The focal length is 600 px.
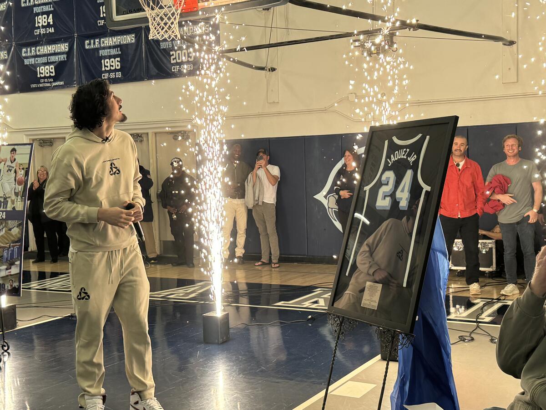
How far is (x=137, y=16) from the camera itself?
19.3ft

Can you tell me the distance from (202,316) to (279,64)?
19.0 feet

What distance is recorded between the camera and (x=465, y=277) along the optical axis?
25.4ft

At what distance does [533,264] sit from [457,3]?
4270mm

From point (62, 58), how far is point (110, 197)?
991 centimetres

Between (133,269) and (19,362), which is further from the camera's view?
(19,362)

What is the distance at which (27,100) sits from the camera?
515 inches

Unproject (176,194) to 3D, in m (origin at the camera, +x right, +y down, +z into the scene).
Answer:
(-1.71, -0.19, 10.55)

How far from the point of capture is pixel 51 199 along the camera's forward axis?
11.2 feet

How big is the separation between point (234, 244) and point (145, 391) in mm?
7552

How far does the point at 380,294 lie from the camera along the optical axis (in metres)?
2.76

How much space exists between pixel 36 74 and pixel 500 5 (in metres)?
9.30

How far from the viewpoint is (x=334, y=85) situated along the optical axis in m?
10.2

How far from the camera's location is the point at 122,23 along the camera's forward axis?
5934 mm

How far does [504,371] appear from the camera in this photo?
2189 mm

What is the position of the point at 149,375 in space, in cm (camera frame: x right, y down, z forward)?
(-74, 102, 358)

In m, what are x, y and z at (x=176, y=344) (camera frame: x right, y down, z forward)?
(-0.88, 1.27, 5.43)

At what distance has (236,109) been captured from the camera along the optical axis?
11148 mm

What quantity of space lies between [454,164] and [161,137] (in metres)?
6.47

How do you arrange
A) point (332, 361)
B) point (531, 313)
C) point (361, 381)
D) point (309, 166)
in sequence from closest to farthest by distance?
point (531, 313) → point (332, 361) → point (361, 381) → point (309, 166)

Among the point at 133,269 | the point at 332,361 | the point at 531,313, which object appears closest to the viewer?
the point at 531,313

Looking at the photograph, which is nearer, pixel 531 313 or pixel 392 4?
pixel 531 313

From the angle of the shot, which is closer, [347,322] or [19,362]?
[347,322]
